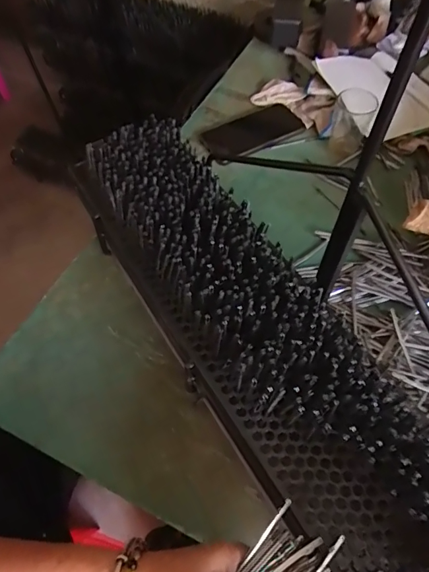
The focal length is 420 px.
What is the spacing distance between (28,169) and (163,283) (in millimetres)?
1233

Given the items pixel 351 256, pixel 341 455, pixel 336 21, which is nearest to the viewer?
pixel 341 455

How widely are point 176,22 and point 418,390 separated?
1061 millimetres

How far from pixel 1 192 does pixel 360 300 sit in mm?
1341

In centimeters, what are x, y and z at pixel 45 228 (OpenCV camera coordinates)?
(-58.9, -19.9, 146.0)

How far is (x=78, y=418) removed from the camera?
0.445 meters

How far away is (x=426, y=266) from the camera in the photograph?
1.770 ft

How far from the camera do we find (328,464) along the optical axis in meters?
0.337

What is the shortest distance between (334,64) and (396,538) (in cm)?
70.9

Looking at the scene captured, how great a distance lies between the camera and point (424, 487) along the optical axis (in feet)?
0.954

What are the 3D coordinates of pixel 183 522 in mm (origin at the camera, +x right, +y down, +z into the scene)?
(-29, 222, 394)

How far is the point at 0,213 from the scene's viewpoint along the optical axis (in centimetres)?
143.0

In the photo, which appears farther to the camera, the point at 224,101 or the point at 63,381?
the point at 224,101

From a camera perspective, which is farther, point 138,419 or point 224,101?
point 224,101

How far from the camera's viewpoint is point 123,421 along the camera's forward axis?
439mm

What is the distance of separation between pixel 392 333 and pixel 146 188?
12.63 inches

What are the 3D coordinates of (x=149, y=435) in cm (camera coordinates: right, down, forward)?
(-6.7, 15.3, 42.9)

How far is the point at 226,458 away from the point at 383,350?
8.29 inches

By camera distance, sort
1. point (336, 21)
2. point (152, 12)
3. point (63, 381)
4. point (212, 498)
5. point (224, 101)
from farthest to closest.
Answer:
point (152, 12), point (336, 21), point (224, 101), point (63, 381), point (212, 498)

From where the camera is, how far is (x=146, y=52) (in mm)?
1143

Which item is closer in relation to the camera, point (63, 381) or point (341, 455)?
point (341, 455)

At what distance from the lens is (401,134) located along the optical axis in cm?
64.3

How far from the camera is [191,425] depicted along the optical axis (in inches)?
17.03
